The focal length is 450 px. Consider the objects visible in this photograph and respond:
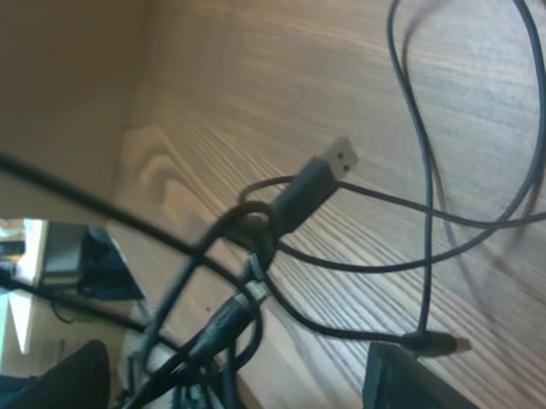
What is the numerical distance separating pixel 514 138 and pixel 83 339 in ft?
9.255

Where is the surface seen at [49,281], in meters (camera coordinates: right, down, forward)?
(-1.151, 0.395, 2.259)

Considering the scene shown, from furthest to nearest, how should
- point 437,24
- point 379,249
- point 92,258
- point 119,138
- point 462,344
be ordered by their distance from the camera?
point 92,258
point 119,138
point 379,249
point 437,24
point 462,344

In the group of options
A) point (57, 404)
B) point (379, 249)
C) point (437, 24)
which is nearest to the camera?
point (57, 404)

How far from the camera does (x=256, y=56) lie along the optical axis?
18.41 inches

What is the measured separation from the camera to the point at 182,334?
1.887ft

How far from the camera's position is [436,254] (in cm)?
30.0

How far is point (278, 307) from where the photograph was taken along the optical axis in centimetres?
42.4

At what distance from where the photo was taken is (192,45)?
58.3 centimetres

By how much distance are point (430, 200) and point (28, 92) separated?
617 mm

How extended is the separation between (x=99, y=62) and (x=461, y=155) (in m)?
0.599

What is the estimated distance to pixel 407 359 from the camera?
3.31 inches

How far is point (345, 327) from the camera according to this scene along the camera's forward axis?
0.359m

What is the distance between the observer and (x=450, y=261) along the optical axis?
29.3 centimetres

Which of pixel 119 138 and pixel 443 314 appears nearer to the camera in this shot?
pixel 443 314

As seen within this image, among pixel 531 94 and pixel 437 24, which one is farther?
pixel 437 24

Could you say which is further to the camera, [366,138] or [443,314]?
[366,138]

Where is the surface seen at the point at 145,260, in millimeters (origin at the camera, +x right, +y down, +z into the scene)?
(-193, 85, 677)

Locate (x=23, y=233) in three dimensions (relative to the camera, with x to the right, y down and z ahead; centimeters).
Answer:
(-112.1, 13.2, 195.6)

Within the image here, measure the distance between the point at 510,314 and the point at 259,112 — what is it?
0.291 m

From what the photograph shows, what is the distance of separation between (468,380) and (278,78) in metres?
0.298

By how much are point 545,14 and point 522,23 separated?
0.011m

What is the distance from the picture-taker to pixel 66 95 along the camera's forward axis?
693 mm
